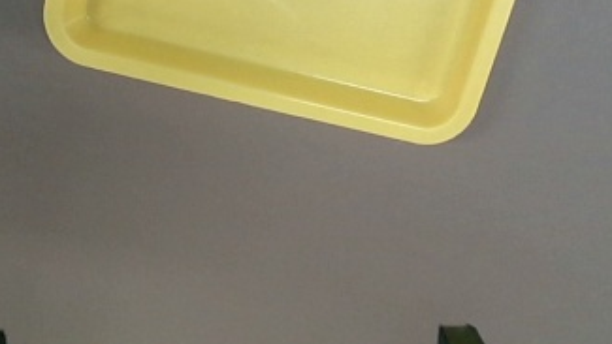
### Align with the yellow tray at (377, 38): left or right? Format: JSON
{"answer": "right"}

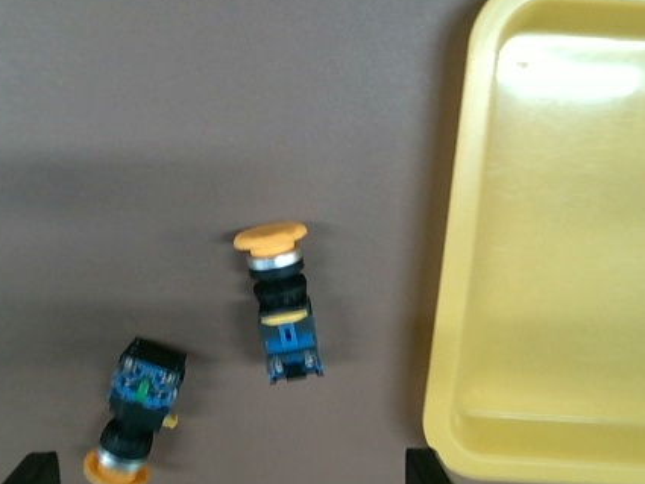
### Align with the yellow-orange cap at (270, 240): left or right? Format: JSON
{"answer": "right"}

